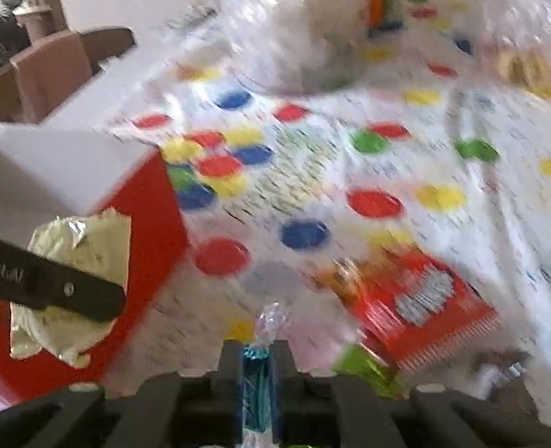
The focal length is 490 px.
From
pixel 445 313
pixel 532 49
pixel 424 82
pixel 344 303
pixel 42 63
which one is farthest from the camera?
pixel 42 63

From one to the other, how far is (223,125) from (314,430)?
525 millimetres

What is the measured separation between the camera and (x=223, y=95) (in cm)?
64.7

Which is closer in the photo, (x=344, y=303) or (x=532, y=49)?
(x=344, y=303)

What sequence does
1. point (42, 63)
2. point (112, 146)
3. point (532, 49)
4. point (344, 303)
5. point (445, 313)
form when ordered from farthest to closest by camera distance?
point (42, 63) > point (532, 49) > point (112, 146) > point (344, 303) > point (445, 313)

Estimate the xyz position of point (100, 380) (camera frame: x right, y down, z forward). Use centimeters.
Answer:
(-12.8, 11.5, 33.9)

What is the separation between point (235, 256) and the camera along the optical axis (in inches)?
16.59

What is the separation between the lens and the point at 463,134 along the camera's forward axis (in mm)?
518

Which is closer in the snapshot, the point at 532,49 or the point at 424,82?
the point at 532,49

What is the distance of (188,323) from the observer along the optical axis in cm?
37.3

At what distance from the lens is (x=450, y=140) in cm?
51.1

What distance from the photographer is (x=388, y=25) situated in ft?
2.476

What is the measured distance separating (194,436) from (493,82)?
64.8 cm

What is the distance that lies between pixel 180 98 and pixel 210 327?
0.392 m

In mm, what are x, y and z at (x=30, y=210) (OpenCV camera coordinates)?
(-271, -16, 507)

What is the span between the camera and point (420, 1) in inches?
31.73

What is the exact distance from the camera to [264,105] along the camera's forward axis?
1.991ft

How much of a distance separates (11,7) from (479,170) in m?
3.525

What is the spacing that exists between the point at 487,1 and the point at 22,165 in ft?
1.899

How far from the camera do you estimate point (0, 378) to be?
252mm

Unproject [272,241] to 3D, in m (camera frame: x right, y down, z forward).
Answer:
(-0.003, 0.015, 0.429)

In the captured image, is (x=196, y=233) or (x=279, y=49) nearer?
(x=196, y=233)

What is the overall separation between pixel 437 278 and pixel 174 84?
50.0 cm
